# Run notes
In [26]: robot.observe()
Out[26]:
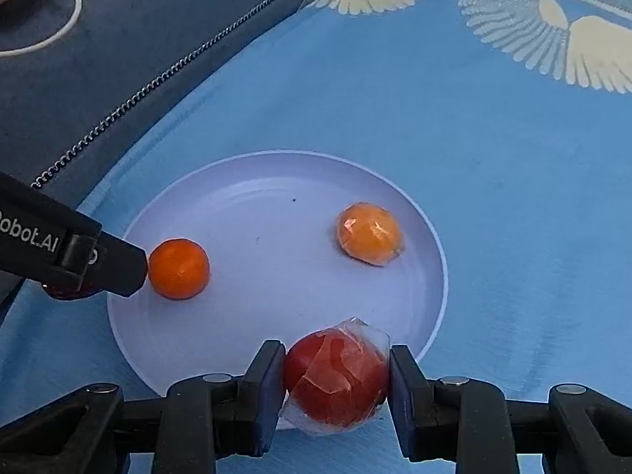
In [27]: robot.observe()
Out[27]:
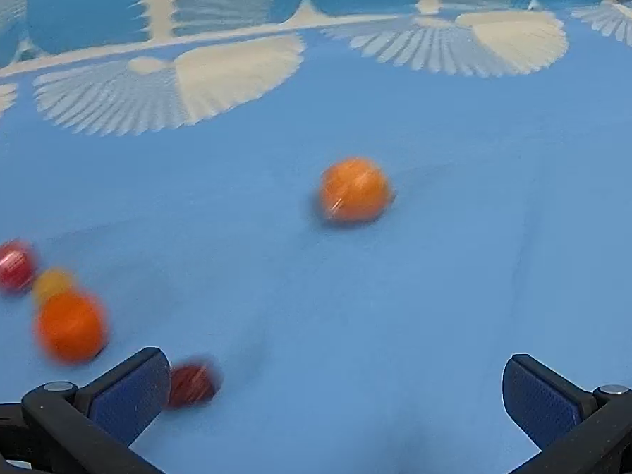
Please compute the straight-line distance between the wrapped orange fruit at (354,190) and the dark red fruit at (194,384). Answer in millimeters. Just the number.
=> 141
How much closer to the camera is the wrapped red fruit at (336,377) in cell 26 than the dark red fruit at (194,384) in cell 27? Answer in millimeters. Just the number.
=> 90
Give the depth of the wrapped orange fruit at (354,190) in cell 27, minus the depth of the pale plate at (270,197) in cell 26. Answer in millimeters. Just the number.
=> -63
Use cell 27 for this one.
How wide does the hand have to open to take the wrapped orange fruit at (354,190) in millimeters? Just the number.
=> 42
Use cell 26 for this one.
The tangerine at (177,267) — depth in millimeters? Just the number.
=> 297
